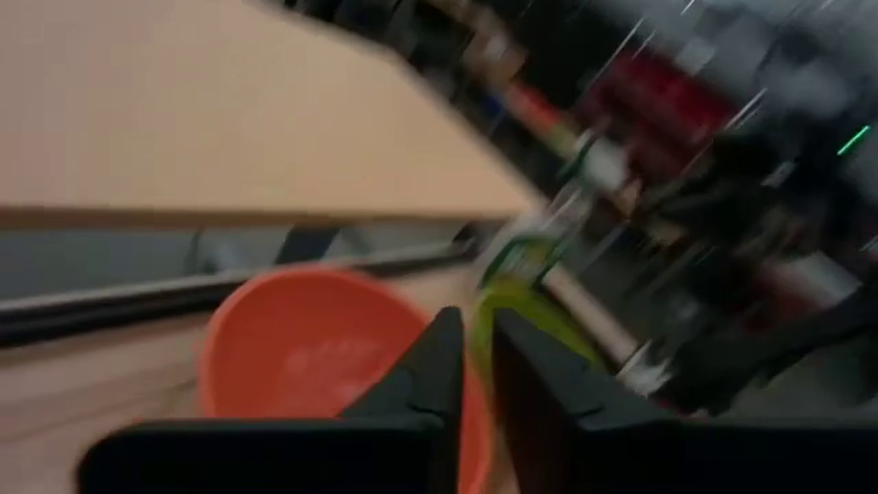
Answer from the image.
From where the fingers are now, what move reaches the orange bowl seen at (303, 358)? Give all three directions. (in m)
0.123 meters to the left / 0.149 meters down / 0.211 meters forward
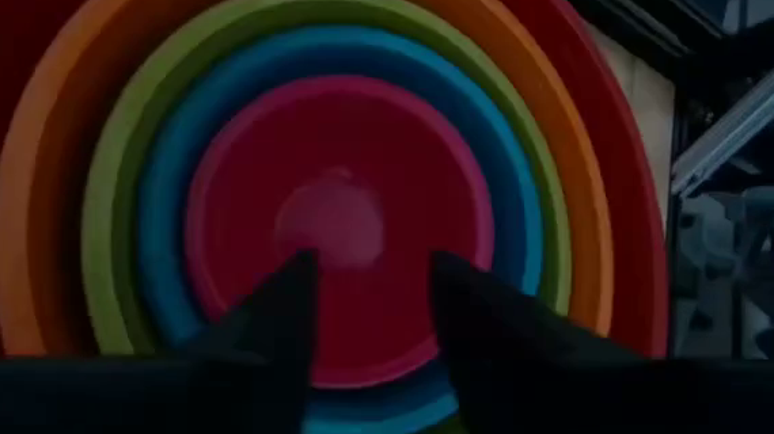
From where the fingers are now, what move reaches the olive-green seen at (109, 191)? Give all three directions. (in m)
0.073 meters to the left / 0.016 meters up / 0.015 meters forward
